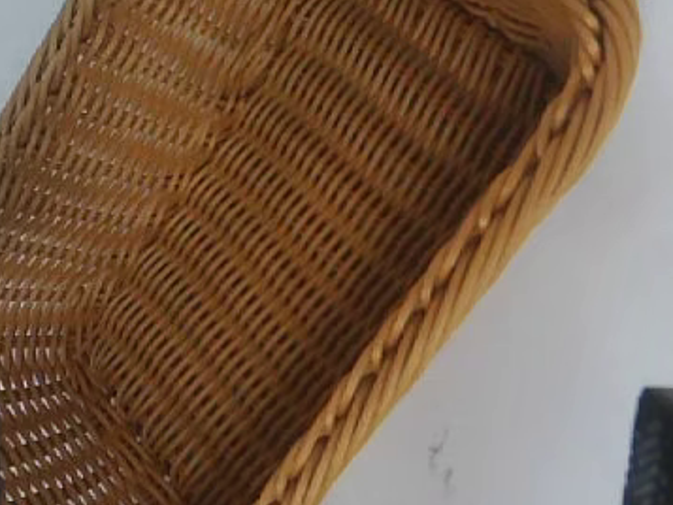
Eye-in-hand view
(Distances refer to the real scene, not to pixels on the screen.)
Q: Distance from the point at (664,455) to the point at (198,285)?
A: 29.3 cm
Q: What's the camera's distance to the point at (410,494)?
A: 34.0 cm
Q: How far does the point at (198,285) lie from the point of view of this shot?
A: 39.1 cm
